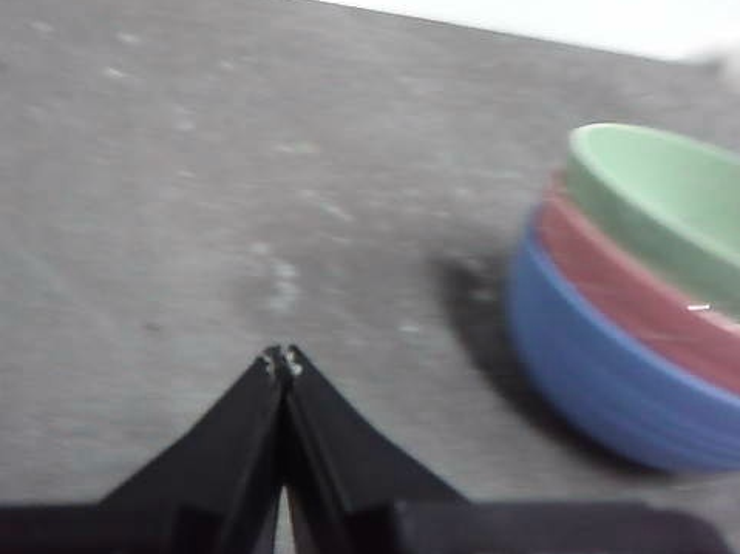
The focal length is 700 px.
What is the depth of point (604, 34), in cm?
97.2
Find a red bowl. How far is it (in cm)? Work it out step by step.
Location: (641, 297)
Edge pixels: (629, 332), (667, 282)
Apparent size = sqrt((667 - 629)^2 + (332 - 282)^2) = 63 px
Physical size: about 2.3 cm
Depth = focal length * physical size / apparent size = 700 * 2.3 / 63 = 25.6 cm
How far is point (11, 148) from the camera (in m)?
0.40
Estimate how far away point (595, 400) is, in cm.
27.8
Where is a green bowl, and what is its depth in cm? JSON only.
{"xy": [682, 199], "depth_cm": 35.4}
